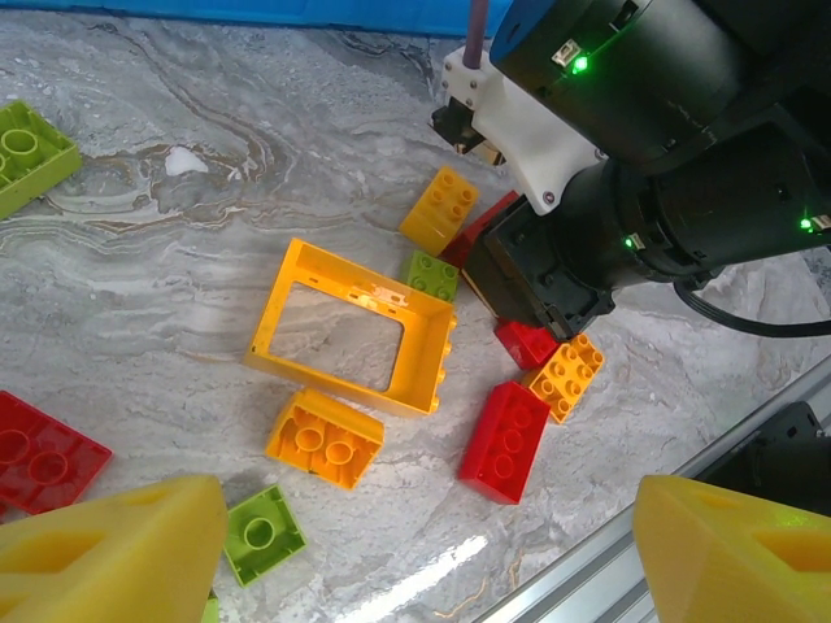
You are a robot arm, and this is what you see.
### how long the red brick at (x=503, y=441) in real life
Somewhere around 67 mm.

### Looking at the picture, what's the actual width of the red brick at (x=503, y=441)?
38 mm, roughly.

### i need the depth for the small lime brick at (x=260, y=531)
The small lime brick at (x=260, y=531) sits about 226 mm away.

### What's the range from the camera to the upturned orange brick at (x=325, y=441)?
I'd estimate 245 mm.

